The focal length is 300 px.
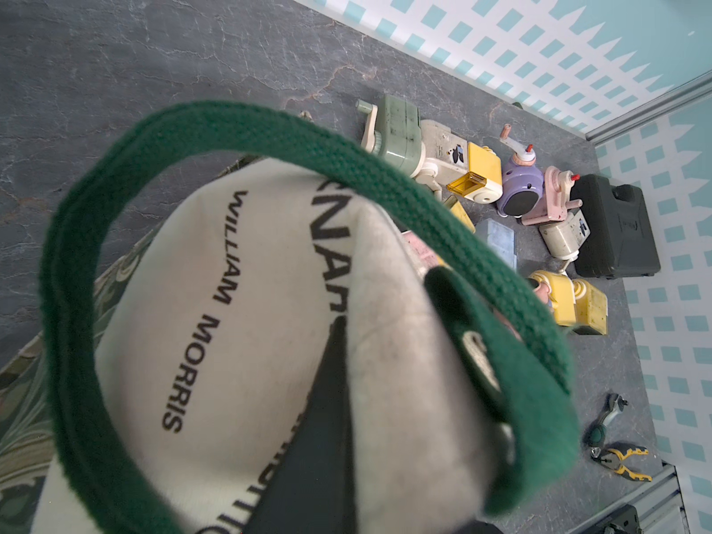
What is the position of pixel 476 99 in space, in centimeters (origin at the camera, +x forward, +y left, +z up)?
(57.9, -23.2, 30.4)

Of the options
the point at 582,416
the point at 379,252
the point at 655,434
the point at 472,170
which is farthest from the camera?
the point at 655,434

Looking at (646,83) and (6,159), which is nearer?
(6,159)

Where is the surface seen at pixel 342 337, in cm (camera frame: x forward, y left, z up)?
(7.9, 0.3, -1.7)

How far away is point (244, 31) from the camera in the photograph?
0.345 meters

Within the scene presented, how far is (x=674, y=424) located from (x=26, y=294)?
3.575 ft

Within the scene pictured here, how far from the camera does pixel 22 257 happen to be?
219 millimetres

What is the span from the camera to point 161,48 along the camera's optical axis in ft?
0.960

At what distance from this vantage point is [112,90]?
26.5 centimetres

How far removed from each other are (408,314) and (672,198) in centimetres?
96.8

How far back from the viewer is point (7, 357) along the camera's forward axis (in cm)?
20.6

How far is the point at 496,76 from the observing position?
57.4 cm

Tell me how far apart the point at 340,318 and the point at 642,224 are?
919 mm

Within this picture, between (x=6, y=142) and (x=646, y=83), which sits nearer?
(x=6, y=142)

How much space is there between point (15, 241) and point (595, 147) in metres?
1.113

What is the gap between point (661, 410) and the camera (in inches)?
27.10

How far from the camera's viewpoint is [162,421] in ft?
0.313

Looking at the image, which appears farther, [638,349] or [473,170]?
[638,349]

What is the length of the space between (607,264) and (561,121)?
1.105ft

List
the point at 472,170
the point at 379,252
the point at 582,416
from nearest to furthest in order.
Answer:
the point at 379,252, the point at 472,170, the point at 582,416

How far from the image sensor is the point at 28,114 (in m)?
0.232

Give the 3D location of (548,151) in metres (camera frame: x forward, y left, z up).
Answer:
(0.677, -0.429, 0.244)

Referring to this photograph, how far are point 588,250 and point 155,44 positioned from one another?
79.0 centimetres
